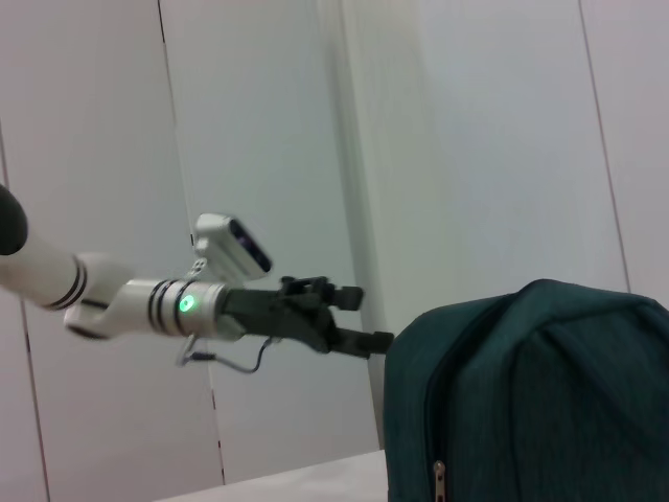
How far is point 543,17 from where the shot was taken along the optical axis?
79.0cm

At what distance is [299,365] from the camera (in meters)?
1.382

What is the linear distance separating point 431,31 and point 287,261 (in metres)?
0.600

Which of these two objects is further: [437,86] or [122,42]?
[122,42]

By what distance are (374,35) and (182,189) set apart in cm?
52.1

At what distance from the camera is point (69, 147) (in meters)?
1.331

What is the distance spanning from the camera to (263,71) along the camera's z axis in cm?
145.7

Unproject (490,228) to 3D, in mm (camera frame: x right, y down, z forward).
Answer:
(223, -36, 948)

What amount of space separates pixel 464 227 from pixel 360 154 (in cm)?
45.4

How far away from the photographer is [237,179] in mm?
1423

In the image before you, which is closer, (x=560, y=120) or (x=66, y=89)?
(x=560, y=120)

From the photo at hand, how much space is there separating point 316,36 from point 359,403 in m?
0.849

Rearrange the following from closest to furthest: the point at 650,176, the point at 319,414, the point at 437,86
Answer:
the point at 650,176
the point at 437,86
the point at 319,414

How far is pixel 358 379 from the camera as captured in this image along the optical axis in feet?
4.621

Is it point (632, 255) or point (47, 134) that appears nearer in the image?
point (632, 255)

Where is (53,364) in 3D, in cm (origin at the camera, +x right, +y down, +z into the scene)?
(-56.8, 22.1, 126.1)

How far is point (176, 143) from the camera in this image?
138.8 centimetres

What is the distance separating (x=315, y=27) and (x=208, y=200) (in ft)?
1.565

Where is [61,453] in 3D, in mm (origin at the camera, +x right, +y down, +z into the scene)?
(-546, 391, 1244)

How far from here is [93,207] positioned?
4.374ft

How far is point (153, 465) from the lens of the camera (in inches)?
50.52

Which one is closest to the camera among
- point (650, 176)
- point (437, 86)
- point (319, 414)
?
point (650, 176)

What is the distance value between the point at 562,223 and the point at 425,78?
16.08 inches
